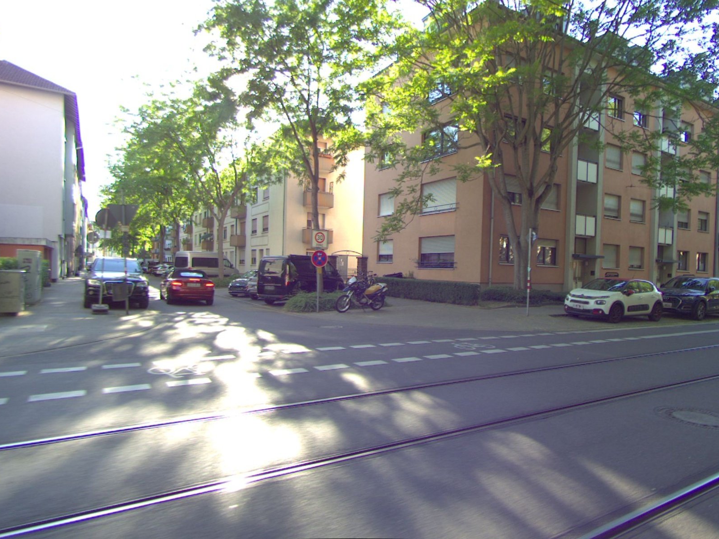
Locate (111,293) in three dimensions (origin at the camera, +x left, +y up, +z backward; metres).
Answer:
(6.91, -0.66, -12.27)

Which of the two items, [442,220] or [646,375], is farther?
[442,220]

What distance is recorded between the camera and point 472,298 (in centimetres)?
1789

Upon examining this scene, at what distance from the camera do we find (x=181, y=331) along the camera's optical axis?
9.65 metres

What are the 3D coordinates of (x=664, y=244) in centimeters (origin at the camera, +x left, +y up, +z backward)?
(-2049, 164, -2991)

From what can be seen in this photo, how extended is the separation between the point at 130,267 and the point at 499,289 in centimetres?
1404

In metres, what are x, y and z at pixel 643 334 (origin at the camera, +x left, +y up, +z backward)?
(-7.11, -1.57, -11.13)

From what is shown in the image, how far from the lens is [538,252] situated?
78.7ft

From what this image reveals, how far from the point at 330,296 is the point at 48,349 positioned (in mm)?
10369

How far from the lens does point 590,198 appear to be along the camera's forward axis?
1008 inches

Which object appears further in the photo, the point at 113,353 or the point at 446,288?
the point at 446,288

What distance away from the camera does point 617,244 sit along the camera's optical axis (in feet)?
89.1

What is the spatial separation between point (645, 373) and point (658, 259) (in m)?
28.5

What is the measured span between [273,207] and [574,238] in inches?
890

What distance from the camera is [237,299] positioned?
2094 cm

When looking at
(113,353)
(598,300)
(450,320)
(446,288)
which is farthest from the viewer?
(446,288)

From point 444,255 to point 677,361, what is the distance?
16086 millimetres

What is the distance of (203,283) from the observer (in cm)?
1721

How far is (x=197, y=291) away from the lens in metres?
16.9

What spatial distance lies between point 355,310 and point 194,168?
74.6ft

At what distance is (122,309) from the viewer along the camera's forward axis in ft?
45.2

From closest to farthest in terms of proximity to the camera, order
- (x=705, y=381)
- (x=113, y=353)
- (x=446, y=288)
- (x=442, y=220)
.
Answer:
(x=705, y=381), (x=113, y=353), (x=446, y=288), (x=442, y=220)

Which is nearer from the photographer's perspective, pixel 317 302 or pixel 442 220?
pixel 317 302
